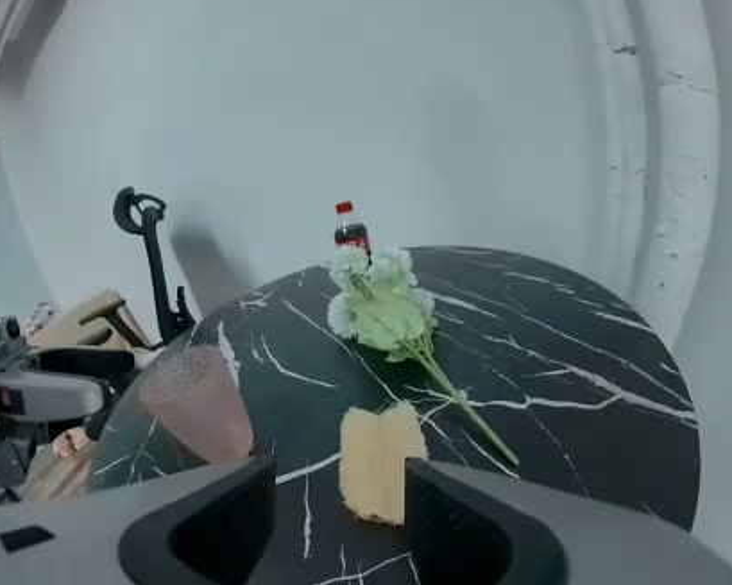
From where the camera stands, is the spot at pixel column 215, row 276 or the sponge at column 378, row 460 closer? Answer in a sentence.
Measured from the camera, the closer of the spot at pixel column 215, row 276 and the sponge at column 378, row 460 is the sponge at column 378, row 460.
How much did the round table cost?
The photo can't show what the table cost.
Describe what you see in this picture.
A gripper reaches over a dark, white-veined round table holding a pink cup, a tan loofah-like pad, a stem of pale flowers and a bottle of dark soda, with a pale wall behind.
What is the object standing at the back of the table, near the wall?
It's a bottle of dark soda with a red cap.
